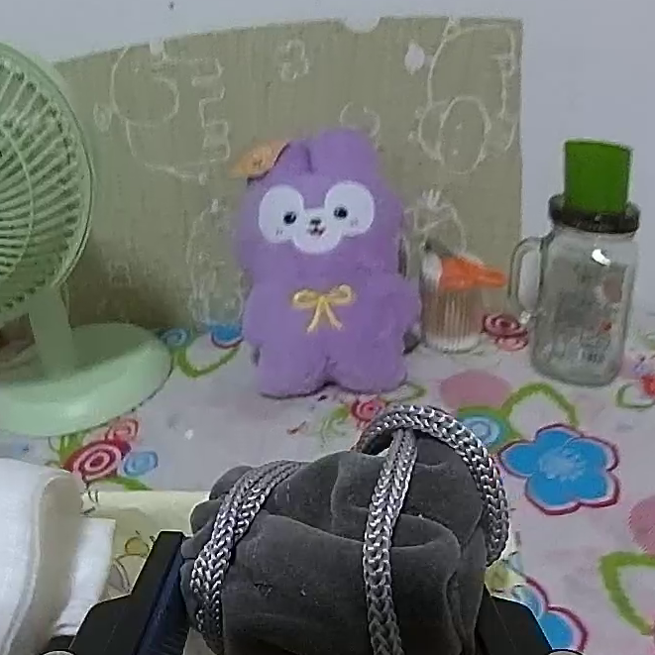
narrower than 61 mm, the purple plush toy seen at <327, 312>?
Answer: No.
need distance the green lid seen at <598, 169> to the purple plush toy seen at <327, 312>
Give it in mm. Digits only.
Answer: 225
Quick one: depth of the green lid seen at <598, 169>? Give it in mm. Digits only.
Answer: 374
